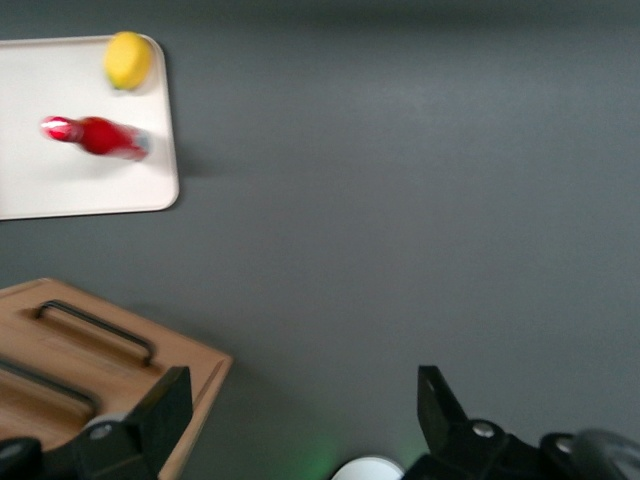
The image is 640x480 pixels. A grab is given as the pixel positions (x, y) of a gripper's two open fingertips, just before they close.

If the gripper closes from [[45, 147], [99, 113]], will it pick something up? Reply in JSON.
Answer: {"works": true}

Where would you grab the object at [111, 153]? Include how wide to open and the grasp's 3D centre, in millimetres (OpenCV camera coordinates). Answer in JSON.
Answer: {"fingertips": [[78, 154], [85, 113]], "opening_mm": 49, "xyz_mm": [-290, -128, 457]}

